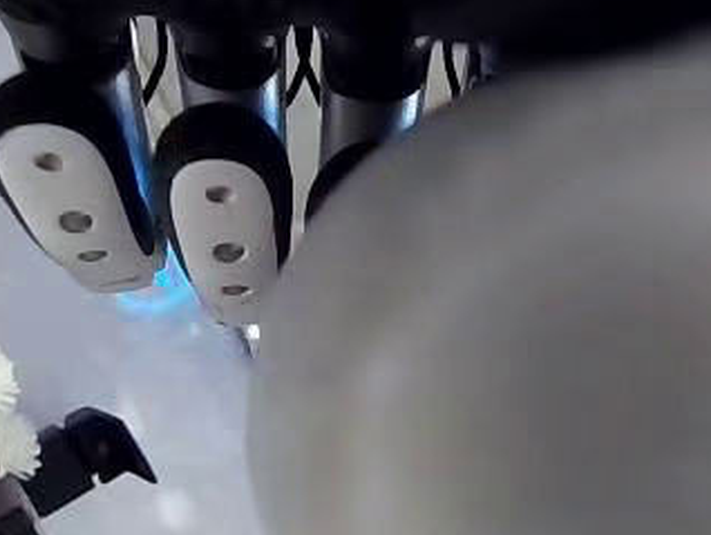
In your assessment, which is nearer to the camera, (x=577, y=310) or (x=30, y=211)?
(x=577, y=310)

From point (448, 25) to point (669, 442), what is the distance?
0.160 feet

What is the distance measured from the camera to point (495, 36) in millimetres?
69

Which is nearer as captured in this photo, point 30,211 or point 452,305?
point 452,305

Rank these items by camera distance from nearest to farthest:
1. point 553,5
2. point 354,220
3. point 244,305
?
point 553,5 → point 354,220 → point 244,305

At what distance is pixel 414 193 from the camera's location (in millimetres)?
80

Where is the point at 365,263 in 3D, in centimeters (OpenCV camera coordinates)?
(0.1, 0.0, 8.4)

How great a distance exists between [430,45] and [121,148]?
46 mm

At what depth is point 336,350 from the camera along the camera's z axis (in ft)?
0.29

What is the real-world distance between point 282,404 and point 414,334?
26 millimetres

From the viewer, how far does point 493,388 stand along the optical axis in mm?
76

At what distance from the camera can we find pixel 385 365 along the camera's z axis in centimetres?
8.4

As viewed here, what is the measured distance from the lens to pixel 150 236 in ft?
0.38

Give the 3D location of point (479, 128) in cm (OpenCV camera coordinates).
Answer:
(1.4, -1.5, 7.6)

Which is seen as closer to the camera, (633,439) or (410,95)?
(633,439)

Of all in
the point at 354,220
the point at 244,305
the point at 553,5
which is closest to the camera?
the point at 553,5

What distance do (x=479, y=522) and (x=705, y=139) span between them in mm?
48

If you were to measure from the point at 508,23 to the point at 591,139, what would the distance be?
0.01 meters

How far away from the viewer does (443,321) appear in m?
0.08

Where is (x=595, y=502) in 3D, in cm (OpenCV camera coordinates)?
(2.6, 2.6, 6.9)

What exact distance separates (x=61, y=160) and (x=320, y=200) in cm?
3.6

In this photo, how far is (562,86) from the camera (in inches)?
2.78

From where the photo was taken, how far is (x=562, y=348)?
73mm
